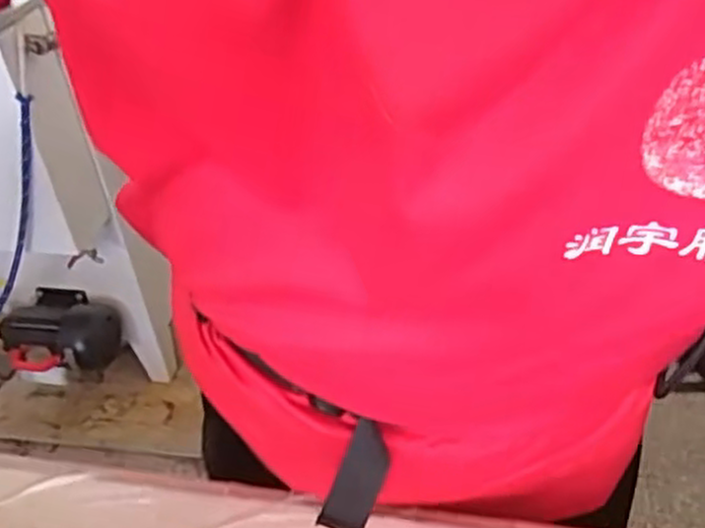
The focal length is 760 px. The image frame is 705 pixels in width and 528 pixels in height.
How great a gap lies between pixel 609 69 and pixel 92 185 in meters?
1.32

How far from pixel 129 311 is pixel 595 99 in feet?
5.10

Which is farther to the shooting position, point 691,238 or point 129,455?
point 129,455

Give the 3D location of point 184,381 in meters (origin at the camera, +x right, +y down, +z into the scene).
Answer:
(-0.392, 0.276, 1.798)

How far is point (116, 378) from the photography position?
1.86m

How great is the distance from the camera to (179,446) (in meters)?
1.65

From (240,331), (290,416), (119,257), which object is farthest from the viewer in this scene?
(119,257)

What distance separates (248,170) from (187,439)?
4.855 ft

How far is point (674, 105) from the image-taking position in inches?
7.93

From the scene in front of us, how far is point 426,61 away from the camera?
0.630ft

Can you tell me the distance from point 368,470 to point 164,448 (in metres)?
1.37

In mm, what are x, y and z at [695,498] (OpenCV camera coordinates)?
(669, 458, 1455)

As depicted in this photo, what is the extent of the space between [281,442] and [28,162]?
991 millimetres

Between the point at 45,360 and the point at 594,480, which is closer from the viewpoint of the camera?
the point at 594,480

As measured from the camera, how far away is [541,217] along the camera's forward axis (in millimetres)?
222

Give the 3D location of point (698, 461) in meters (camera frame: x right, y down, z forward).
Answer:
(0.707, 0.404, 1.524)

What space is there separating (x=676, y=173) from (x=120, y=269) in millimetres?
1439

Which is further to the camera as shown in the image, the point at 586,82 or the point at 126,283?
the point at 126,283

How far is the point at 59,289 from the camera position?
1657mm

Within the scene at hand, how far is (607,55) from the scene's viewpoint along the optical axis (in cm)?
18.7

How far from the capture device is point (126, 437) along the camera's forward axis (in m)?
1.70

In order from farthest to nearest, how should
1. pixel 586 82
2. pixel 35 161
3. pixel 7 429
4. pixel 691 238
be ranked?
pixel 7 429 > pixel 35 161 > pixel 691 238 > pixel 586 82

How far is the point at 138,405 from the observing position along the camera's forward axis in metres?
1.78
